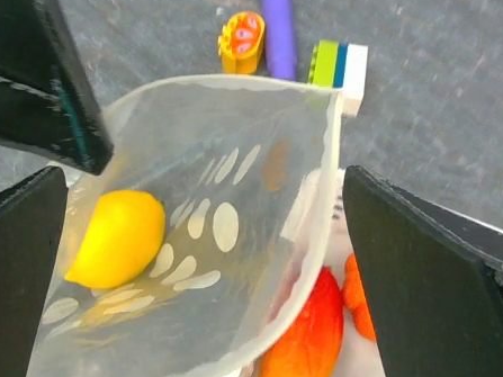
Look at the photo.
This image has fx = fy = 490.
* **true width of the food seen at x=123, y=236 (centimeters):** 5.4
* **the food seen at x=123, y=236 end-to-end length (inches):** 3.0
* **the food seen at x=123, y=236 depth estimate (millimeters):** 356
